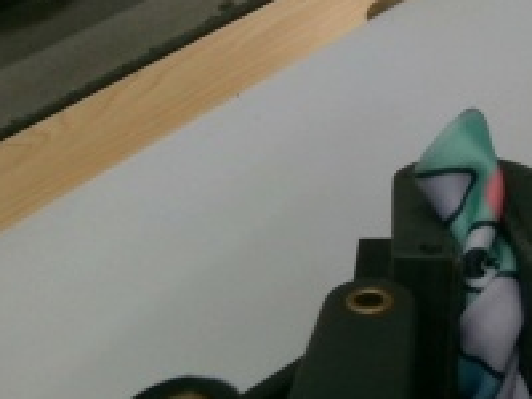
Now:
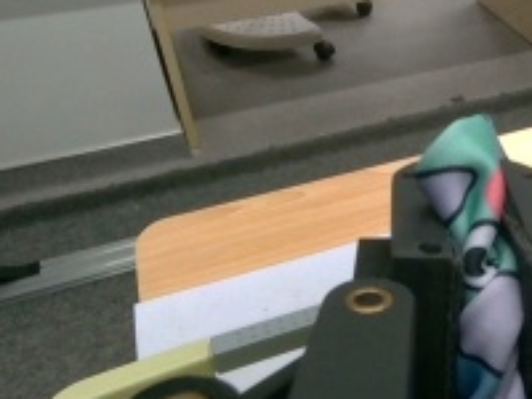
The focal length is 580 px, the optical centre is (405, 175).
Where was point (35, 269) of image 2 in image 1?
out of view
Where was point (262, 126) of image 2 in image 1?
out of view
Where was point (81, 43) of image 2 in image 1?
out of view
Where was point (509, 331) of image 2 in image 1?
moved
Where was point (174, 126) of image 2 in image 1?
out of view
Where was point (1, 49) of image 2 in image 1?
out of view
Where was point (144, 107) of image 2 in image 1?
out of view
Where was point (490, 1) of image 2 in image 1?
out of view
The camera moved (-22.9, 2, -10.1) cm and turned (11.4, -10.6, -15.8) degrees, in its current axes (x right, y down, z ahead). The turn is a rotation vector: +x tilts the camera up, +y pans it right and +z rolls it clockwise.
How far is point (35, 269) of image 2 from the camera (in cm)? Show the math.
In image 1: out of view, so can't triangulate
Depth by eye ≈ 113.0 cm
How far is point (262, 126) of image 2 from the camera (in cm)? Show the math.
In image 1: out of view, so can't triangulate
Depth by eye ≈ 154.4 cm
